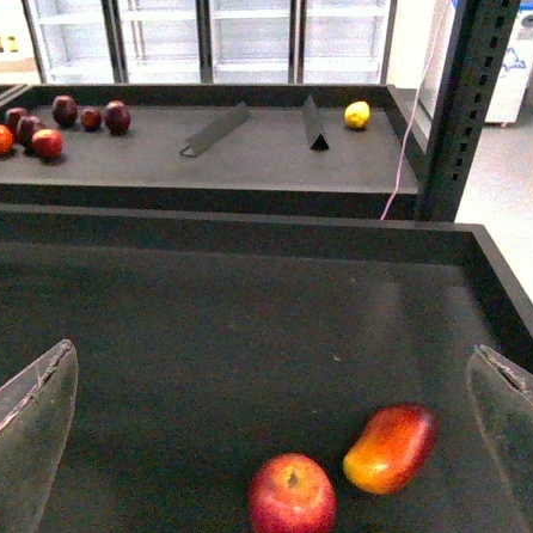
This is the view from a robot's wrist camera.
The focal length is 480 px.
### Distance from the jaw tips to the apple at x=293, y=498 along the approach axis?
~17.2 centimetres

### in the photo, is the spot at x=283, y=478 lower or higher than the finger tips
lower

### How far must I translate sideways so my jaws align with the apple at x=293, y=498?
4.3 centimetres to the right

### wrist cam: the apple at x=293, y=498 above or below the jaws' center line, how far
31.8 centimetres down

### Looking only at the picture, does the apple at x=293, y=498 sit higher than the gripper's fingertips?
no

